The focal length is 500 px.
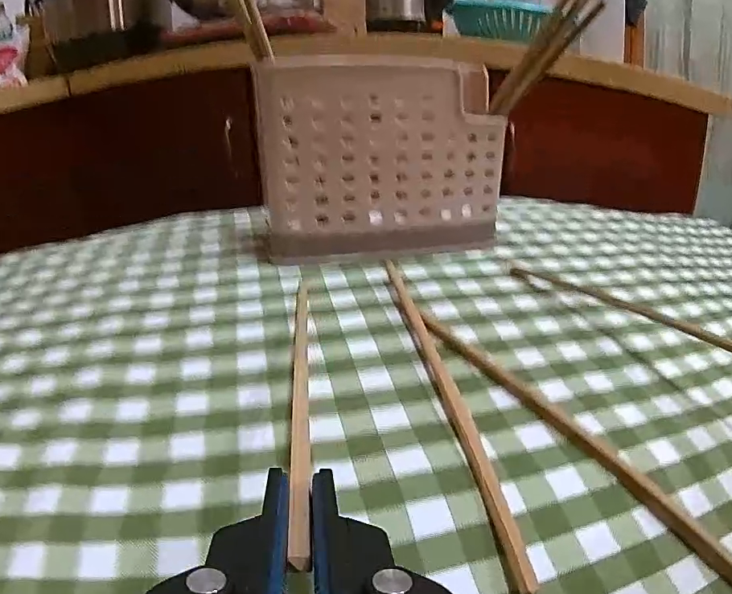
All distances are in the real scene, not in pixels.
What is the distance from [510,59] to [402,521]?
67.1cm

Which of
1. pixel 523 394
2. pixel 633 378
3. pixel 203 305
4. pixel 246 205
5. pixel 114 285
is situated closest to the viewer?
pixel 523 394

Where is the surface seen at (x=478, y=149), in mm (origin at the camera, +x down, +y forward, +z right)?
(-112, 357, 86)

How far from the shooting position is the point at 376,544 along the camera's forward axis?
0.086m

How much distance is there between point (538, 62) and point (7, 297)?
44.9cm

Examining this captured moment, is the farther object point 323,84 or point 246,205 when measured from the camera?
point 246,205

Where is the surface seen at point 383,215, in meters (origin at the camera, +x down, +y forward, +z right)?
(-0.059, 0.357, 0.013)

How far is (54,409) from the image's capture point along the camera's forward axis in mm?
203

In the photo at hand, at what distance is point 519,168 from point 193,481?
0.688m

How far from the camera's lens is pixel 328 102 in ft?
1.017

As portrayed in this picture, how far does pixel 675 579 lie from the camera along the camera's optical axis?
0.131 meters

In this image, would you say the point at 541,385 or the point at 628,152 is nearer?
the point at 541,385

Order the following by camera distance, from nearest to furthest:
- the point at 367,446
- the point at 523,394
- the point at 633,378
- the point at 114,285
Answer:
the point at 367,446, the point at 523,394, the point at 633,378, the point at 114,285

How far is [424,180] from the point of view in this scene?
0.354 meters

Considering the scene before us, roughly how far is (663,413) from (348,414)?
16.0 cm

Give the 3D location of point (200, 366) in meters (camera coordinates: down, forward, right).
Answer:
(0.035, 0.242, -0.084)

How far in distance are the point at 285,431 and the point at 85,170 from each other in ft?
2.807

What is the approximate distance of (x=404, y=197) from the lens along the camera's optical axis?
0.356m

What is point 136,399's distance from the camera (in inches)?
8.43

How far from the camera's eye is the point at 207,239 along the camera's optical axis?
0.412 metres

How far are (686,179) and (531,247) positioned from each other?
498 millimetres

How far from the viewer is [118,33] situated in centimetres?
83.3
